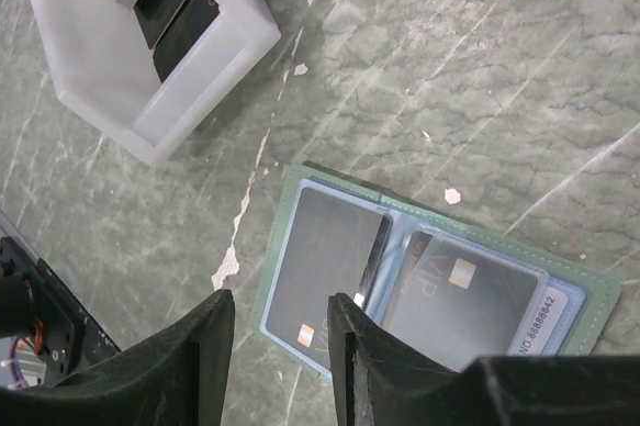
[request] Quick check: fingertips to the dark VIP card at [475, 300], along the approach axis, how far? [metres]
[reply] 0.018 m
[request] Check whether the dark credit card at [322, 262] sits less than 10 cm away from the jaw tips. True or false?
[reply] True
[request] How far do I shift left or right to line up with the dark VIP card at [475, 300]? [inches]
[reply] Right 3.1 in
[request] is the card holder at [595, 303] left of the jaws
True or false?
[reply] False
